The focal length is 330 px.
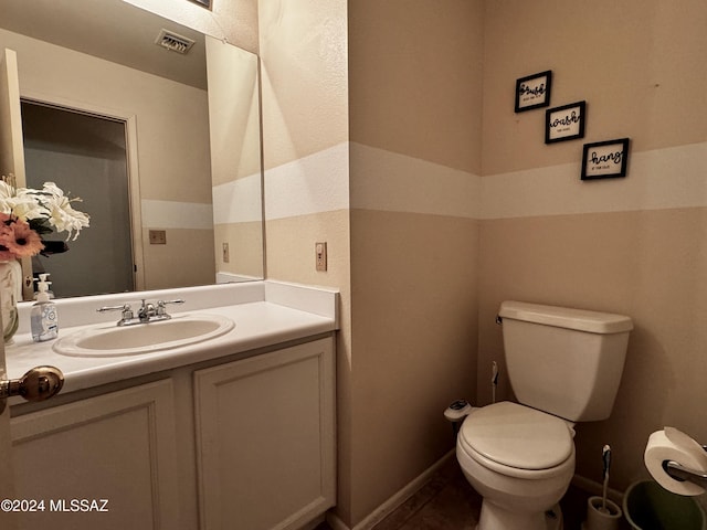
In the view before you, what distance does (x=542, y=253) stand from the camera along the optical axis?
4.97 ft

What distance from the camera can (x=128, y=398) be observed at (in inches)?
31.1

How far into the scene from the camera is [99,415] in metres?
0.75

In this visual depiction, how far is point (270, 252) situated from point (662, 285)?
1590 mm

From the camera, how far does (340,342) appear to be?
1212 mm

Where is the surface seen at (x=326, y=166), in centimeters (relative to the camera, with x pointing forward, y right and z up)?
(120, -10, 36)

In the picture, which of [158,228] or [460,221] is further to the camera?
[460,221]

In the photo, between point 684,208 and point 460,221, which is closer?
point 684,208

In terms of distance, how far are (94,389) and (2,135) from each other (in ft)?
2.98

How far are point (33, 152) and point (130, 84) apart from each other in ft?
1.37

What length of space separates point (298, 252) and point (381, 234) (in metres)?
0.37

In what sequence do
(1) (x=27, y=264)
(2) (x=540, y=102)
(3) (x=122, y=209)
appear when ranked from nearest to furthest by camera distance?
(1) (x=27, y=264), (3) (x=122, y=209), (2) (x=540, y=102)

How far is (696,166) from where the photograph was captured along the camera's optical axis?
1.14m

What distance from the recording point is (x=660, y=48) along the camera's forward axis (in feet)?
3.92

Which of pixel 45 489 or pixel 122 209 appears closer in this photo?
pixel 45 489

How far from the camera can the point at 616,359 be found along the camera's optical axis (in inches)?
47.6

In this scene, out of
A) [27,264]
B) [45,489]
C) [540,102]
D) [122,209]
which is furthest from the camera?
[540,102]

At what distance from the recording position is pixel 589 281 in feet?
4.55

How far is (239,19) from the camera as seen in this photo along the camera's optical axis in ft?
4.83

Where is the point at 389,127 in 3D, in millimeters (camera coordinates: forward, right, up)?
(1247, 137, 524)

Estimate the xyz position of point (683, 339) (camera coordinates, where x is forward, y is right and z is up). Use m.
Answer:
(1.19, 1.20, -0.27)

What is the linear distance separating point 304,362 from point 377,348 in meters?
0.29

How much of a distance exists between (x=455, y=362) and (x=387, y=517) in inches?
28.4
